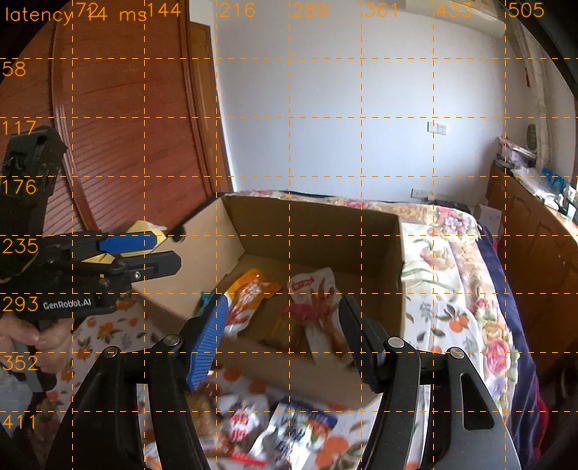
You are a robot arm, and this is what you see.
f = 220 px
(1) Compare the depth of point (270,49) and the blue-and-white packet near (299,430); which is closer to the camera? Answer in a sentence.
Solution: In the depth comparison of point (270,49) and the blue-and-white packet near (299,430), the closer one is the blue-and-white packet near (299,430).
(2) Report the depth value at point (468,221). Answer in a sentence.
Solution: The estimated depth of point (468,221) from the camera is 0.856 m.
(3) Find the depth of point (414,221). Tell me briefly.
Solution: From the lens, point (414,221) is about 0.957 m away.
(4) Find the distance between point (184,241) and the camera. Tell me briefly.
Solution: The depth at point (184,241) is 0.314 m.
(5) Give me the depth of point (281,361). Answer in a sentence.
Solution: From the viewpoint of this photo, point (281,361) is 0.147 m away.
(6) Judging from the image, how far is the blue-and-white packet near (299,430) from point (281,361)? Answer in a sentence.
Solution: distance from the blue-and-white packet near (299,430) to point (281,361) is roughly 0.106 m
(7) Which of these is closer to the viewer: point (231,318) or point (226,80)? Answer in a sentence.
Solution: Of point (226,80) and point (231,318), the one nearer the lens is point (231,318).
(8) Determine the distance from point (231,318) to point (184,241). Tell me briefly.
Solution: Straight-line distance, point (231,318) to point (184,241): 0.135 m.
